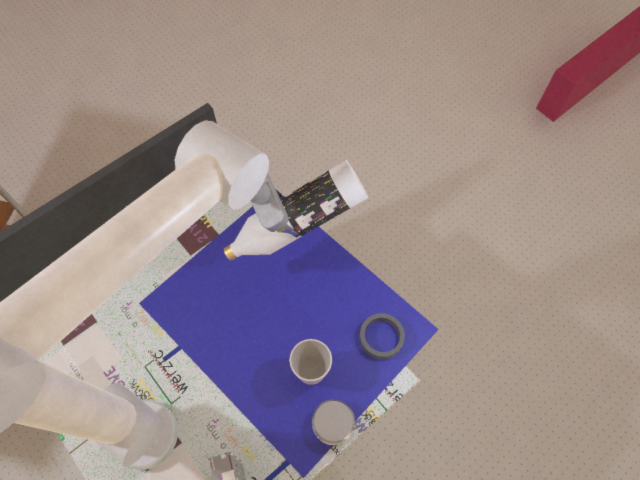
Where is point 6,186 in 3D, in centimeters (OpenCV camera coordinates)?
(-119.8, -20.4, 219.0)

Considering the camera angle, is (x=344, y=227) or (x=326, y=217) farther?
(x=344, y=227)

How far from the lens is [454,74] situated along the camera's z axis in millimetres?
2434

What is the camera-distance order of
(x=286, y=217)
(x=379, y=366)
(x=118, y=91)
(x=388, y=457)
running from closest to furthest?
(x=286, y=217) < (x=379, y=366) < (x=388, y=457) < (x=118, y=91)

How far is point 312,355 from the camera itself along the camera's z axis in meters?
1.211

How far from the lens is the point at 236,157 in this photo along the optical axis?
2.780ft

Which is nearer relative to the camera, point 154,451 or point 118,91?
point 154,451

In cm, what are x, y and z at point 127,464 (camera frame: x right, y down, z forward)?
(-33.5, 39.0, 99.6)

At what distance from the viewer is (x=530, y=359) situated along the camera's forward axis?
189.2cm

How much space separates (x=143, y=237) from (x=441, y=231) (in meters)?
1.526

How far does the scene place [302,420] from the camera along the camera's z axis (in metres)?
1.169

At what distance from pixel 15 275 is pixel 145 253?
2.066 feet

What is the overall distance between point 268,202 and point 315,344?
0.323 meters

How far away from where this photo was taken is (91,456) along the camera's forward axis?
1.141 metres

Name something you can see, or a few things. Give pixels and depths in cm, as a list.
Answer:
- bottle (303,211): 112.0 cm

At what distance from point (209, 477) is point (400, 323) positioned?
0.496 metres

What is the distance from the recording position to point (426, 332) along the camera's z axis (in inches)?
49.25

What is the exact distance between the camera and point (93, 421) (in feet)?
2.701
